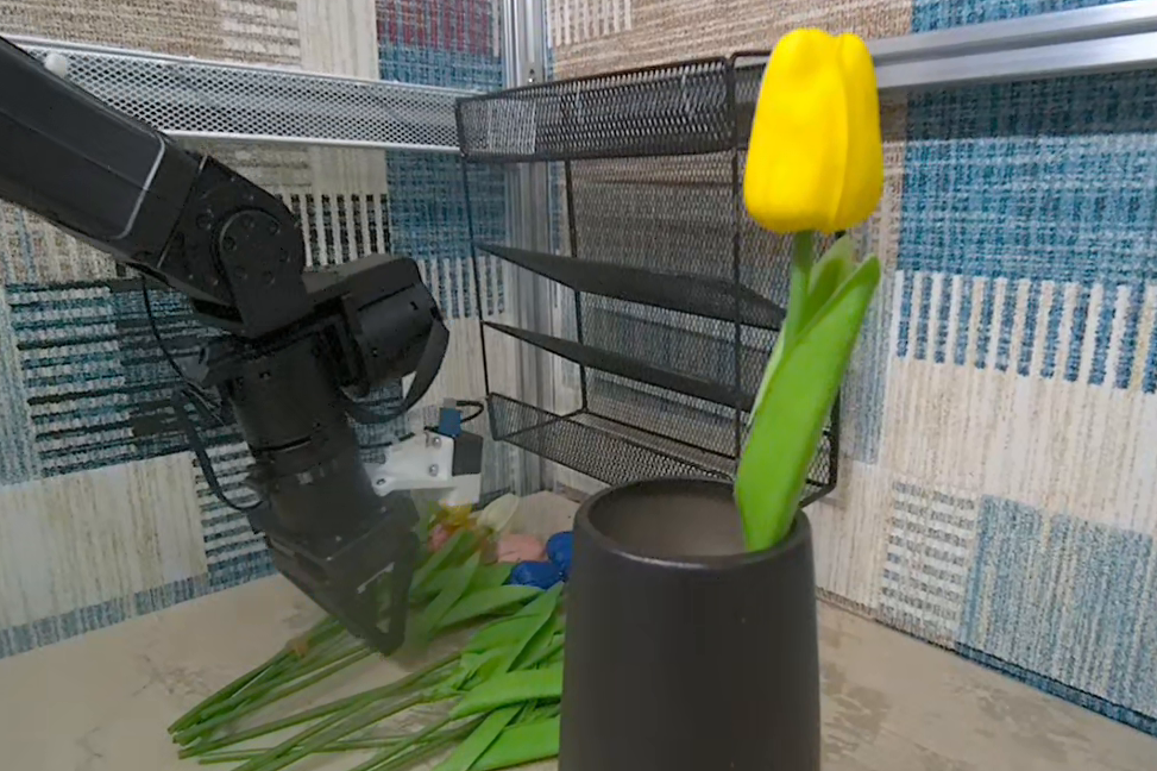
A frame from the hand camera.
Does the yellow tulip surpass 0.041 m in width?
No.

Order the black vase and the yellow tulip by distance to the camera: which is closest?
The yellow tulip.

